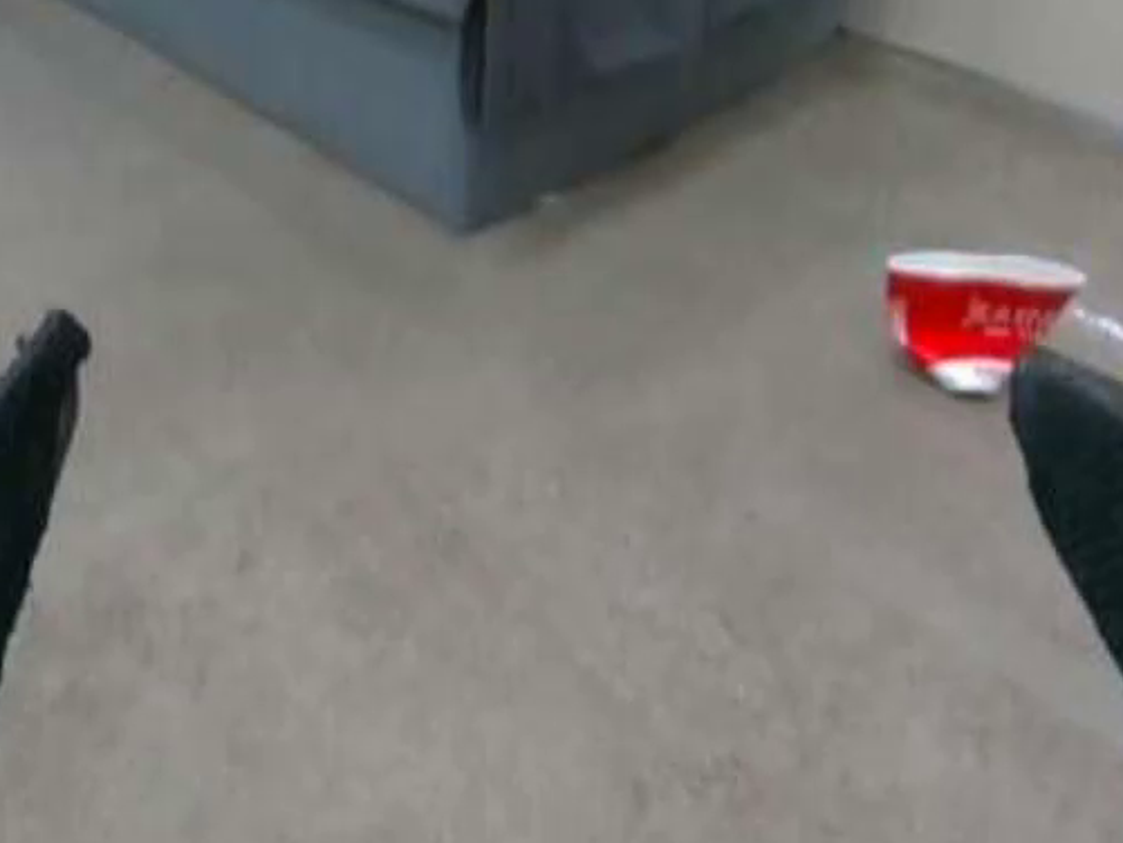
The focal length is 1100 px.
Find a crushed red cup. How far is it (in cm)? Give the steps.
Pixel: (969, 312)
Edge pixels: (891, 319), (1048, 329)
Apparent span = sqrt((1048 - 891)^2 + (329 - 319)^2) = 157 px
True span ≈ 12.6 cm
Depth = focal length * true span / apparent span = 1100 * 12.6 / 157 = 88.3 cm
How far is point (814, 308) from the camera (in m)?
1.029
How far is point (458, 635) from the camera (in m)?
0.730
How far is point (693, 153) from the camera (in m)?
1.264
